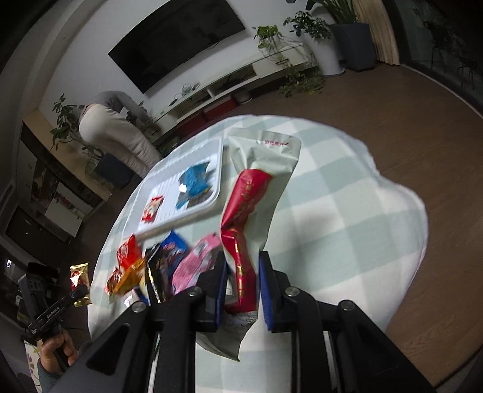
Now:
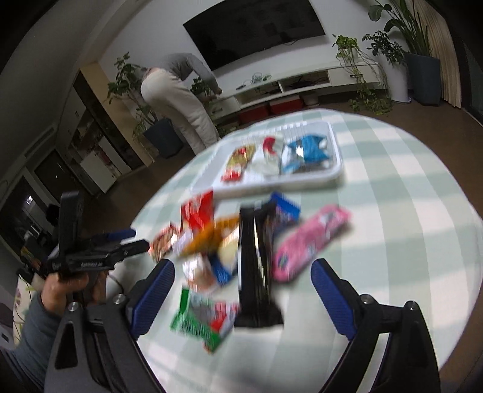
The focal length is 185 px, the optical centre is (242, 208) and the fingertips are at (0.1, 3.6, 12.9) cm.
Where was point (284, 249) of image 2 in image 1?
[173, 280]
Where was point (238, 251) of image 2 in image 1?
[146, 288]
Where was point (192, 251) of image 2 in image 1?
[122, 292]
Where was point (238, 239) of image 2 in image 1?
[145, 278]
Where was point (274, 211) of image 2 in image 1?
[163, 251]
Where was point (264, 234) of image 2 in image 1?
[157, 272]
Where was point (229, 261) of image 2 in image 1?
[146, 295]
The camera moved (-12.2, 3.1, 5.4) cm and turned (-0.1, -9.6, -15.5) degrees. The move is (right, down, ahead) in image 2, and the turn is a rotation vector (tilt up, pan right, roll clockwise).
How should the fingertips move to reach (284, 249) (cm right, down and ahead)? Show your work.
Match in image 1: (173, 280)
Lens distortion: too large to triangulate
Estimated depth ~ 18.9 cm
Right of the camera ~ 4.4 cm
Down from the camera ~ 4.3 cm
Offset = (right, down, depth) - fingertips = (4.4, 4.3, 18.9) - (0.1, 3.6, 12.9) = (4.3, 0.7, 6.0) cm
Between the fingers? no
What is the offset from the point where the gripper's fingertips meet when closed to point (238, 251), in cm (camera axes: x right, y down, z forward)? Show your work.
Match in image 1: (146, 288)
Lens distortion: too large to triangulate
Estimated depth ~ 19.3 cm
Right of the camera = (x - centre x) * depth / focal length = (238 - 242) * 19.3 / 185 = -0.4 cm
Down from the camera = (y - centre y) * depth / focal length = (251 - 208) * 19.3 / 185 = 4.5 cm
Offset = (right, down, depth) - fingertips = (-0.4, 4.5, 19.3) - (0.1, 3.6, 12.9) = (-0.5, 0.9, 6.4) cm
Between the fingers? no
